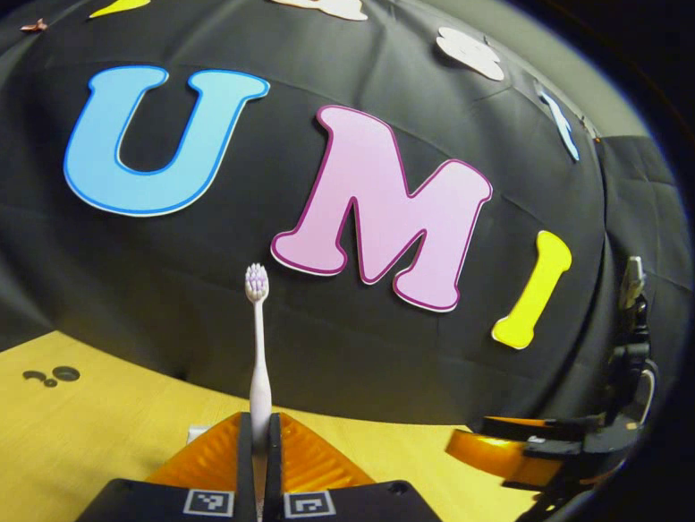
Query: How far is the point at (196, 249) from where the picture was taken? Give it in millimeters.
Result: 383
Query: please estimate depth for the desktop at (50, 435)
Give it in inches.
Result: 5.4
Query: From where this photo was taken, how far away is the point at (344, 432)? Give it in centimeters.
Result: 48.1
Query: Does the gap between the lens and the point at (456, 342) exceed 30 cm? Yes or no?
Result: yes
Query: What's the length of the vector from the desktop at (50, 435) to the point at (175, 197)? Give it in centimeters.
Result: 43.2
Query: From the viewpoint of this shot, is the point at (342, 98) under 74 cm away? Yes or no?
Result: yes
